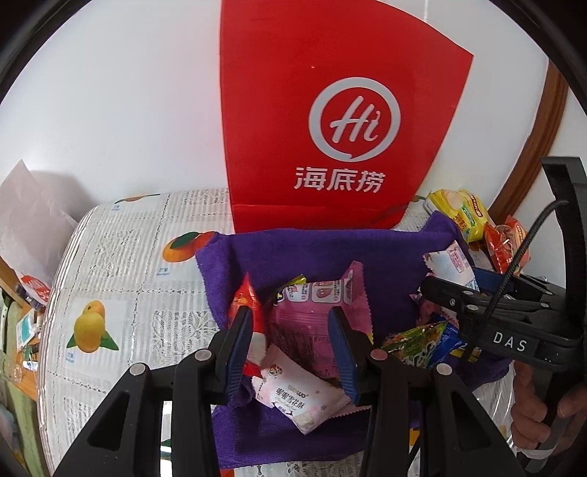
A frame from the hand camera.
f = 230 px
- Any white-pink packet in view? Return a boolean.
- True
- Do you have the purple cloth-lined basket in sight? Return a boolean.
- True
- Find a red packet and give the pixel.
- (247, 291)
